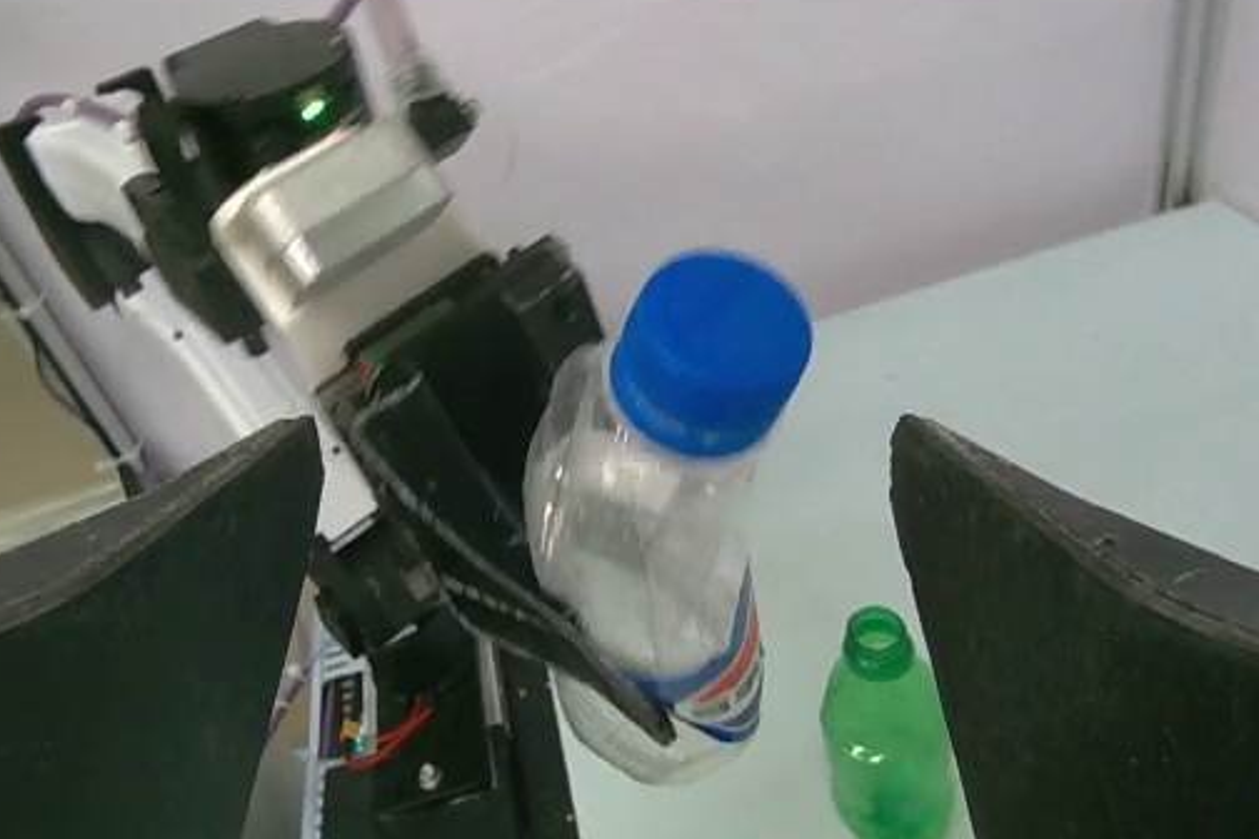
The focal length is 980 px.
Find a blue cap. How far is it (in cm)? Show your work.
Position in the image: (713, 350)
Endpoints: (656, 442), (763, 264)
Size in pixels = √((763 − 656)² + (442 − 264)²) = 208 px
Physical size ≈ 3.4 cm
Distance = focal length × physical size ÷ size in pixels = 980 × 3.4 ÷ 208 = 16.0 cm
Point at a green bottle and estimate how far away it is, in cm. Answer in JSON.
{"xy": [888, 735], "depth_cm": 44.1}
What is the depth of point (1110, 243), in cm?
90.0
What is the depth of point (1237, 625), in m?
0.07
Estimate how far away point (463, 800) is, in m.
0.58
